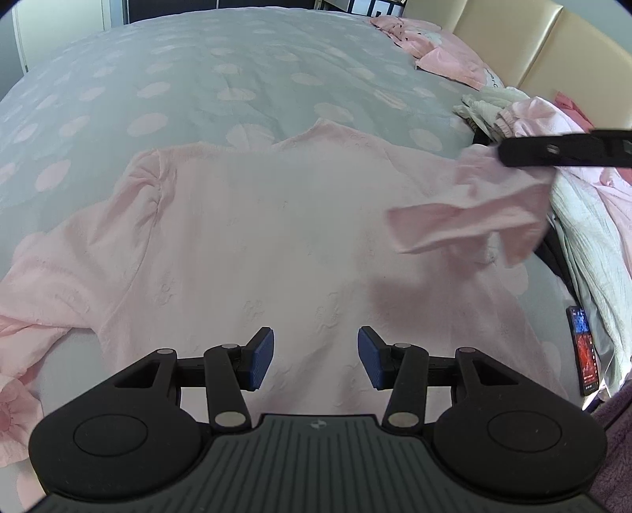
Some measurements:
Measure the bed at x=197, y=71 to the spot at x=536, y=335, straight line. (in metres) Best guess: 0.810 metres.
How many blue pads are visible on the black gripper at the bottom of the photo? There are two blue pads.
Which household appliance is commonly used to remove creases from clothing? An iron
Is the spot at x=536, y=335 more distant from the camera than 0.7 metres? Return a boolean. false
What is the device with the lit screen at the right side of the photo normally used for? Making calls and sending messages
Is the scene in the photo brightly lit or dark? Brightly lit
